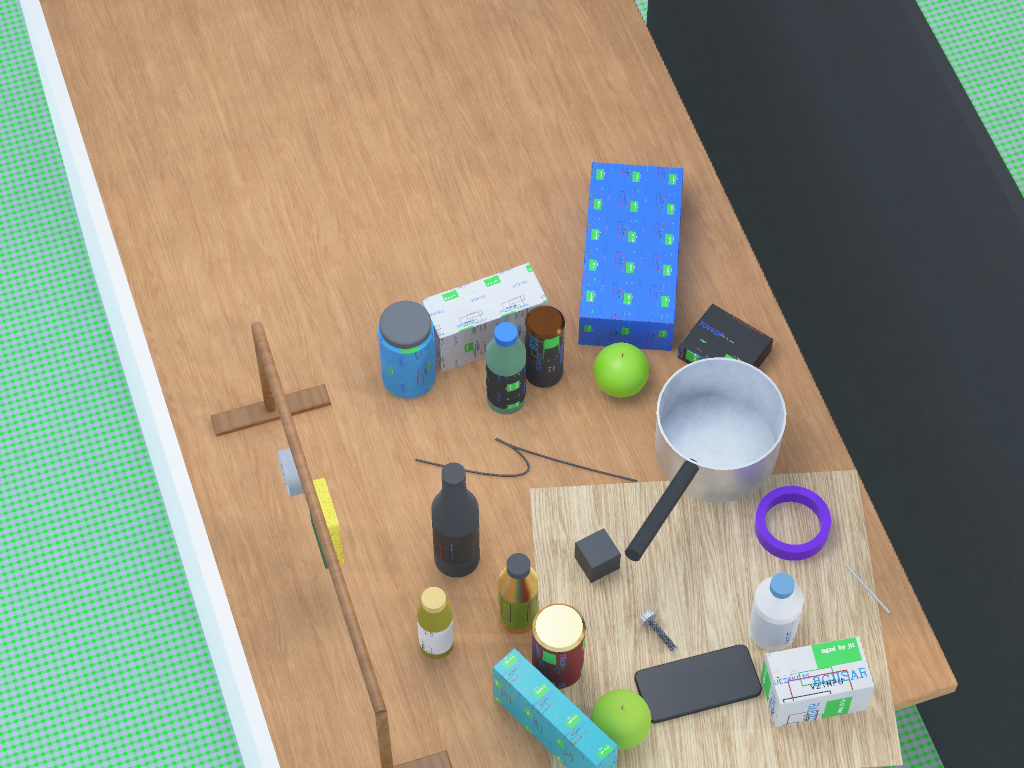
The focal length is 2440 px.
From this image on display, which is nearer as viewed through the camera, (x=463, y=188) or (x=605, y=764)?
(x=605, y=764)

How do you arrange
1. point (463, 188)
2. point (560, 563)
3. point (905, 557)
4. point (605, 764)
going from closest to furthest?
point (605, 764) < point (560, 563) < point (463, 188) < point (905, 557)

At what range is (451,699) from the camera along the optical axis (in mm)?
3093

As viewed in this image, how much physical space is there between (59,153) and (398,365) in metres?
1.65

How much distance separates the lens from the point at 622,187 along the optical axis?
11.178ft

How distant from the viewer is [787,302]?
13.577 ft

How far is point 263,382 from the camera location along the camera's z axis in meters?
3.22

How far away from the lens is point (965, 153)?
316.9 cm

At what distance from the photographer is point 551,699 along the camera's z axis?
2992 mm

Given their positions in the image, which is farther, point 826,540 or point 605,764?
point 826,540

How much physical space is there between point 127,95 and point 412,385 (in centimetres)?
67.4

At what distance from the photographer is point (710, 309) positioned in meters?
3.35

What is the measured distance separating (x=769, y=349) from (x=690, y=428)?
16.4 centimetres

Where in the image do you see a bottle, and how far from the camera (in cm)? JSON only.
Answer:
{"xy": [455, 524], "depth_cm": 305.6}

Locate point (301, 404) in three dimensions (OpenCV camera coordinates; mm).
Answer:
(-285, 28, 3299)

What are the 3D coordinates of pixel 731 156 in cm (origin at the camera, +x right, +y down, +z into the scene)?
(37.9, -39.3, 421.2)

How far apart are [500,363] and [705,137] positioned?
1262 millimetres

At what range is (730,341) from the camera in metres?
3.32
